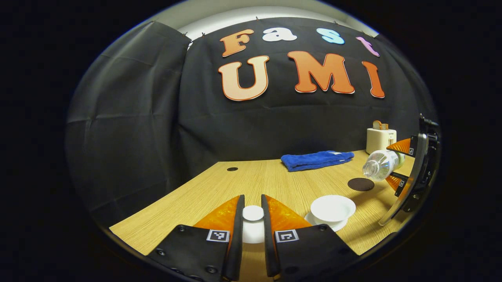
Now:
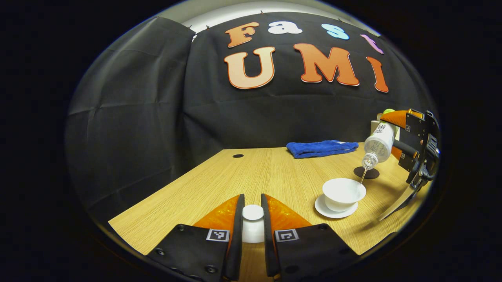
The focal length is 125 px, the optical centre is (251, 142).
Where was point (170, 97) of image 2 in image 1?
[165, 109]
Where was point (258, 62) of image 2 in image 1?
[252, 72]
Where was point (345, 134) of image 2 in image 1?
[340, 144]
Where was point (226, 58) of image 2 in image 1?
[220, 69]
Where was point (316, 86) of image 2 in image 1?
[310, 96]
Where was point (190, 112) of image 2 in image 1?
[185, 125]
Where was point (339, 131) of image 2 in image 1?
[334, 142]
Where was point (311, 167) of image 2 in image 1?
[304, 180]
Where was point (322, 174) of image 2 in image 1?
[315, 188]
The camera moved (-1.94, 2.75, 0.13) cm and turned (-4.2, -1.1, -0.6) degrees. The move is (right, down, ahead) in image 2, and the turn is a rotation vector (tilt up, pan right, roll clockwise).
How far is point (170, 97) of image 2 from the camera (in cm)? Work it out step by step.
Match in image 1: (165, 109)
Lens distortion: too large to triangulate
Estimated depth ≈ 54.5 cm
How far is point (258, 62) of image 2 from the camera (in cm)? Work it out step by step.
Match in image 1: (252, 72)
Lens distortion: too large to triangulate
Estimated depth ≈ 60.1 cm
